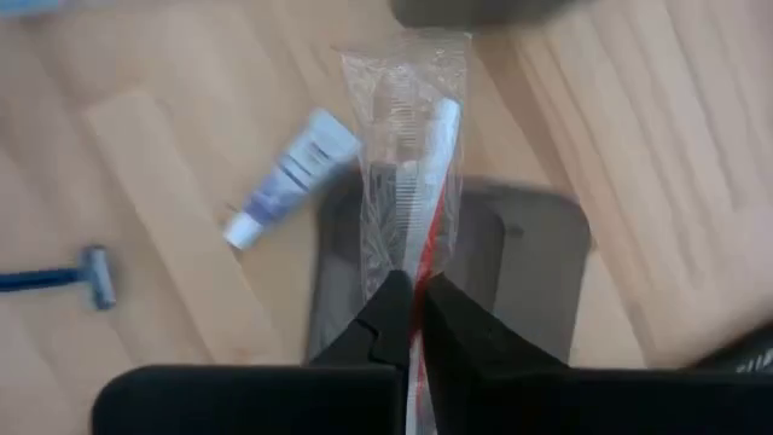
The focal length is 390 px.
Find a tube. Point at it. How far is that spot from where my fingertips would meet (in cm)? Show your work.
Where the fingertips would meet: pixel (421, 286), depth ~ 10.9 cm
Tube: pixel (323, 149), depth ~ 24.9 cm
Forward = object depth - fingertip depth = 24.9 - 10.9 = 14.0 cm
Right of the fingertips ~ -4.9 cm
Down from the fingertips ~ -6.3 cm
Straight-line distance = sqrt(forward**2 + right**2 + down**2) = sqrt(14.0**2 + (-4.9)**2 + (-6.3)**2) = 16.1 cm
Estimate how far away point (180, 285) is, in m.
0.255
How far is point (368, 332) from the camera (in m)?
0.070
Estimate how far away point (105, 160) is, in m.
0.245
